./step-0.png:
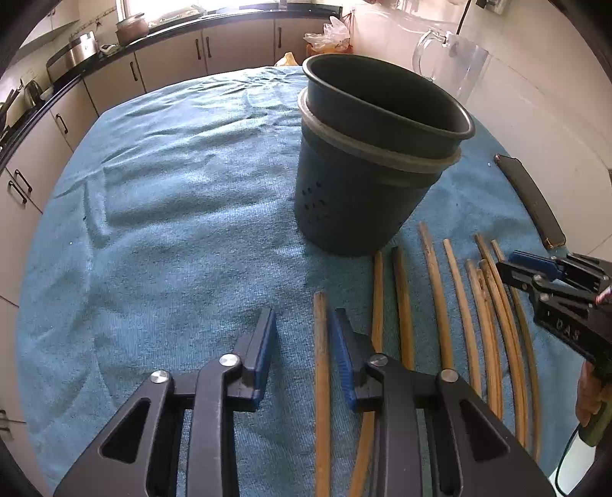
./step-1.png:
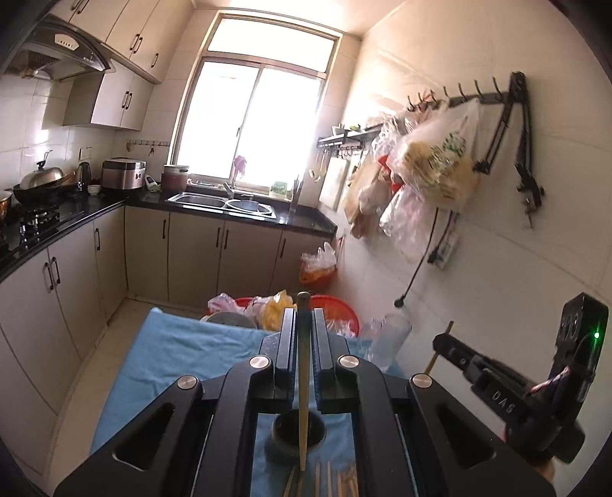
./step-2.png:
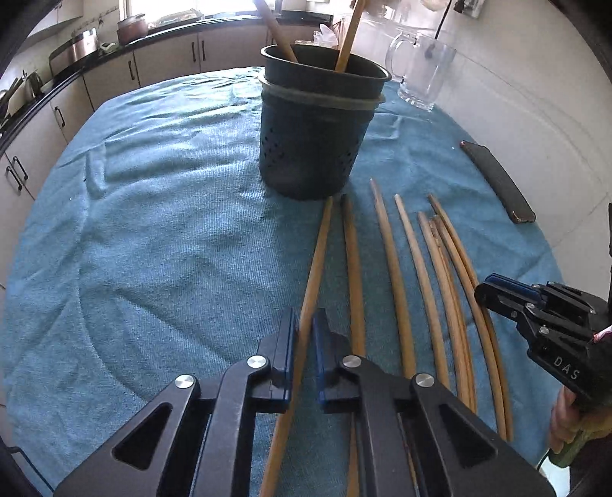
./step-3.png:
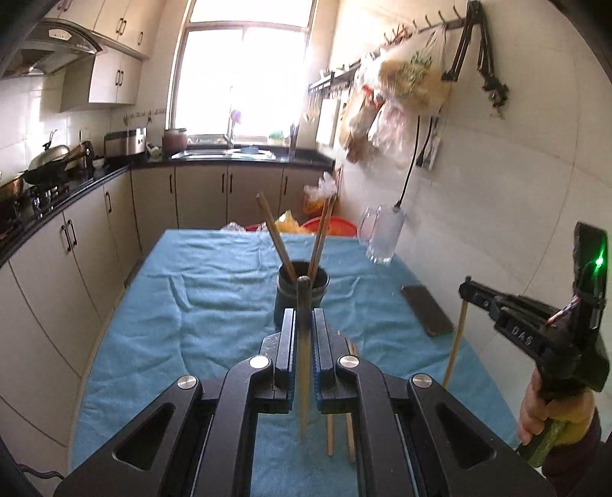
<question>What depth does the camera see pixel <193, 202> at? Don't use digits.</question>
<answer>One hundred forty-six centimetres</answer>
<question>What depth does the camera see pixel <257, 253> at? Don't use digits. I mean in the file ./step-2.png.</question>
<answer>Fifteen centimetres</answer>
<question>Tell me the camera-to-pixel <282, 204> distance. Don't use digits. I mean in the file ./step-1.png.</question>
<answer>One hundred ninety-six centimetres</answer>
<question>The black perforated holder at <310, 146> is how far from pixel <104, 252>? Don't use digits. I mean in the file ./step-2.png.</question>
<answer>Seventeen centimetres</answer>
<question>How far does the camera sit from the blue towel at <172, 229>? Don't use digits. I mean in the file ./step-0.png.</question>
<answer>Fifteen centimetres</answer>
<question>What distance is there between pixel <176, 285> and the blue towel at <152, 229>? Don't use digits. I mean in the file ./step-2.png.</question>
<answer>Five centimetres</answer>
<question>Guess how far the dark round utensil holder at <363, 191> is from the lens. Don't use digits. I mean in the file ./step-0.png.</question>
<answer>Ten centimetres</answer>
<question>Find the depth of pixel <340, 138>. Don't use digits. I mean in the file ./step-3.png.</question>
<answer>One hundred seventeen centimetres</answer>
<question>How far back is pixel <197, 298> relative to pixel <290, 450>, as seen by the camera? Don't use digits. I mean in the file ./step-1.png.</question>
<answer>One hundred thirty centimetres</answer>
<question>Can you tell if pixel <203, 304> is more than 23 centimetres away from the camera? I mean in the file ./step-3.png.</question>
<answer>Yes</answer>
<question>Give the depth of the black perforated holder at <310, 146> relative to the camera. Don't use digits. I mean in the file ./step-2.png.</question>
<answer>Thirteen centimetres</answer>
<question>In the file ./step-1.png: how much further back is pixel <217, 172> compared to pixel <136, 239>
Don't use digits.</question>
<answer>Fifty-seven centimetres</answer>
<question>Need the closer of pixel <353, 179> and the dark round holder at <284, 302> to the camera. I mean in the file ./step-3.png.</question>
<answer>The dark round holder at <284, 302></answer>
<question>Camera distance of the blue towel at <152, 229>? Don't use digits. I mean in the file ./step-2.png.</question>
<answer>Fourteen centimetres</answer>
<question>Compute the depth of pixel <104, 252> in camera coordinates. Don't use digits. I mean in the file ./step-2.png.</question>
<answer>Thirteen centimetres</answer>
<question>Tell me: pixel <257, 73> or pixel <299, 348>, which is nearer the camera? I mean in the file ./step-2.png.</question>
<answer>Pixel <299, 348></answer>
